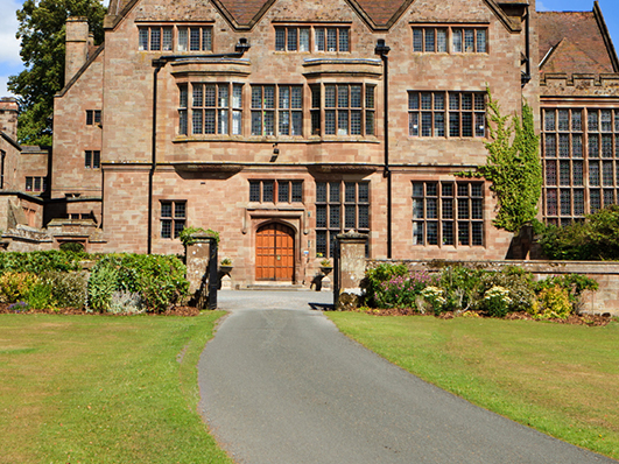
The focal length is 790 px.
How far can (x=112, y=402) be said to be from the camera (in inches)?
446

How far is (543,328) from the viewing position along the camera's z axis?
916 inches

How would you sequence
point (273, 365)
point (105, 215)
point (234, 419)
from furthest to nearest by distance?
point (105, 215) → point (273, 365) → point (234, 419)

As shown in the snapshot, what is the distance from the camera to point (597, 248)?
32.0 metres

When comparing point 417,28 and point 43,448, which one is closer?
point 43,448

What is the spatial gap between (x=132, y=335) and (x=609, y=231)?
20.3 meters

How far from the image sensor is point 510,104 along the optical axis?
36837 millimetres

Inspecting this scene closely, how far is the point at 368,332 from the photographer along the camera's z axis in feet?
67.4

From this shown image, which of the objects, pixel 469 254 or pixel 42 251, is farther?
pixel 469 254

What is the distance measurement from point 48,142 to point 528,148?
110ft

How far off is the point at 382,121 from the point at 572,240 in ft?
31.9

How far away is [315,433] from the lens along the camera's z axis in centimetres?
1040

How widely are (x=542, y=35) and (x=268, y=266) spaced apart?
68.0 ft

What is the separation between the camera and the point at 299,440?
33.0ft

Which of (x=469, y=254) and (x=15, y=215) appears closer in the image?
(x=469, y=254)

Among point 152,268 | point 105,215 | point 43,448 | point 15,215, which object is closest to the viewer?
point 43,448

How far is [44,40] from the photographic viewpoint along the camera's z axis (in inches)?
2296

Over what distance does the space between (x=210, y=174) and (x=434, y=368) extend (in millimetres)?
22840

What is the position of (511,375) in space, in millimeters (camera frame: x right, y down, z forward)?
(3613, 2532, 14957)

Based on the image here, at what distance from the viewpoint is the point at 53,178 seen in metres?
40.9

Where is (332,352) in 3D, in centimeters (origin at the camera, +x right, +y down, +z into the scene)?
(47, 251, 1731)

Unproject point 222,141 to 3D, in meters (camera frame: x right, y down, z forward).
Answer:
(-4.09, -4.24, 36.19)

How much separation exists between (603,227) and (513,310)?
8.33 m
